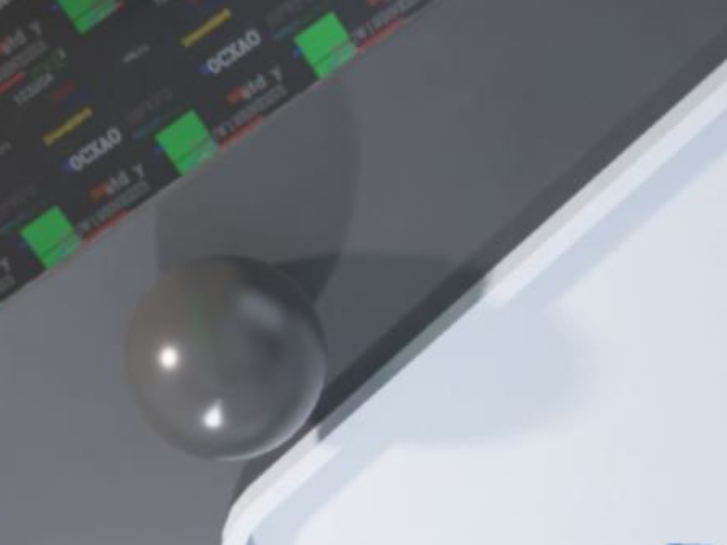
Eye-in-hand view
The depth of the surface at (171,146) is 92.1 centimeters.
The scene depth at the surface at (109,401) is 28.3 centimeters.
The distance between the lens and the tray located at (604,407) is 30.9 centimeters.
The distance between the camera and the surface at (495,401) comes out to 30.2 centimeters.
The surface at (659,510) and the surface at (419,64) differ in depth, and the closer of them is the surface at (419,64).
